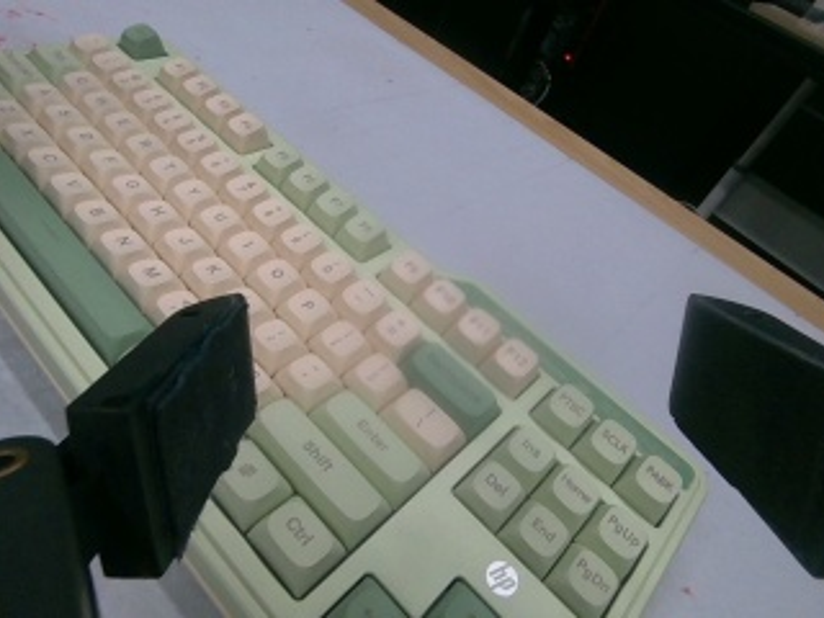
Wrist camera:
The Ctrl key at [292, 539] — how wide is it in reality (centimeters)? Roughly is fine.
2 cm
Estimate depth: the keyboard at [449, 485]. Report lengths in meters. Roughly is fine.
0.18 m
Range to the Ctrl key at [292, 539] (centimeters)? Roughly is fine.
15 cm
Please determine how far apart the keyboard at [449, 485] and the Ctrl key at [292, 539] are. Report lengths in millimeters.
54 mm
